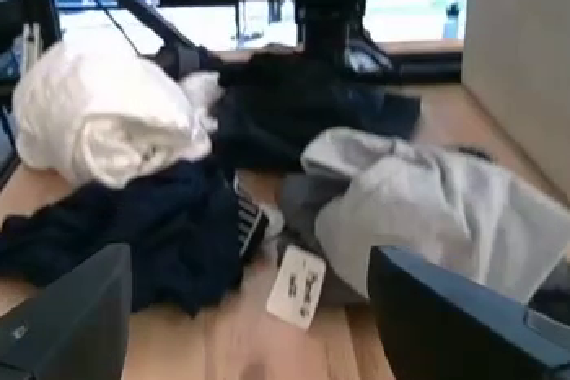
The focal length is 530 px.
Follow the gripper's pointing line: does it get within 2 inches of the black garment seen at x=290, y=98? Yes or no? no
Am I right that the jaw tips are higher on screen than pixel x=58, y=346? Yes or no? Yes.
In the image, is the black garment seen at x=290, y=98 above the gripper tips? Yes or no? Yes.
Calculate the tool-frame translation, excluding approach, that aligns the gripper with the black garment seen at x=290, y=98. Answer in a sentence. Shift 2.4 inches right and 2.2 inches down.
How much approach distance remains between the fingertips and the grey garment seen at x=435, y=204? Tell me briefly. Something like 7.0 inches.
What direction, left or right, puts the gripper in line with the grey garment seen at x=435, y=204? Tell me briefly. Right for the grey garment seen at x=435, y=204.
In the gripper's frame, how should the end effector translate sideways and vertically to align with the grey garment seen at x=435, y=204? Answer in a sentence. Move 4.4 inches right and 2.5 inches down.
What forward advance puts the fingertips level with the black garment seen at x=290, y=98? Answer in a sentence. That'd be 16.3 inches.
